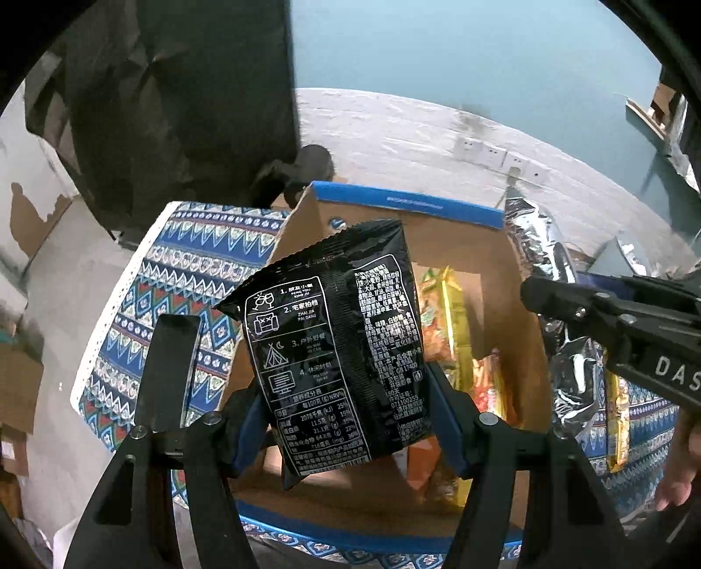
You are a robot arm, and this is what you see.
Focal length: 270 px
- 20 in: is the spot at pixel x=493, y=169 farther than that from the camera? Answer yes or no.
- Yes.
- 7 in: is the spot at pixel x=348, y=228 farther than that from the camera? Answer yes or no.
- No.
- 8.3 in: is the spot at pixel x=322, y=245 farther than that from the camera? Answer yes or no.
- No.
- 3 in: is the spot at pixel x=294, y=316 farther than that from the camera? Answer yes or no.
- Yes.
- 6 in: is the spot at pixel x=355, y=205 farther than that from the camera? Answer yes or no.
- Yes.
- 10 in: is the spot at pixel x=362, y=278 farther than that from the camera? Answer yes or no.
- No.
